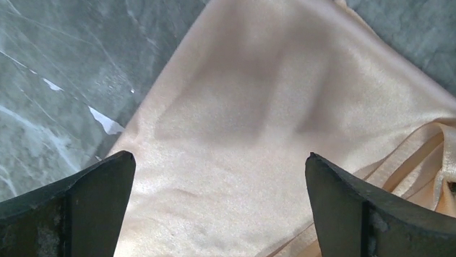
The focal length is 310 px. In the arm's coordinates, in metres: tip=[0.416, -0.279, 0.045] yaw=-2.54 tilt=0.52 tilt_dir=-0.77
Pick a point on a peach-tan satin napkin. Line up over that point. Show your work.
Peach-tan satin napkin: at (283, 84)
Spot straight below the gripper: (226, 132)
Error right in the picture ≈ 0.030 m
Error up in the picture ≈ 0.029 m
Picture right, in the arm's axes = (cos(yaw), sin(yaw)) = (cos(-2.54), sin(-2.54)) = (-0.824, -0.566)
Picture up, in the arm's axes = (-sin(yaw), cos(yaw)) = (0.566, -0.824)
Move = error right × picture right + error up × picture up = 0.030 × (-0.824, -0.566) + 0.029 × (0.566, -0.824) = (-0.008, -0.041) m
New position = tip + move = (0.416, -0.279) + (-0.008, -0.041) = (0.408, -0.320) m
Distance to move = √((-0.008)² + (-0.041)²) = 0.042 m
Lined up before the move (within 0.02 m)? 0.042 ≥ 0.02, so no
